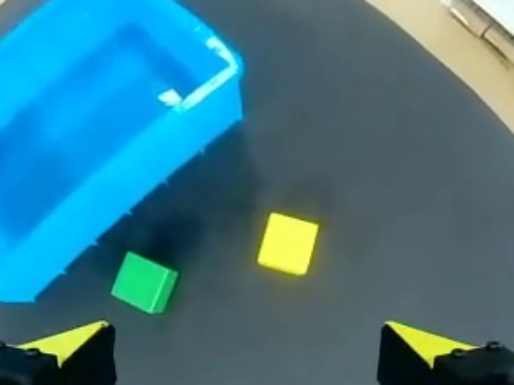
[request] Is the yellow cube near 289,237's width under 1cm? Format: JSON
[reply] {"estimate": false}
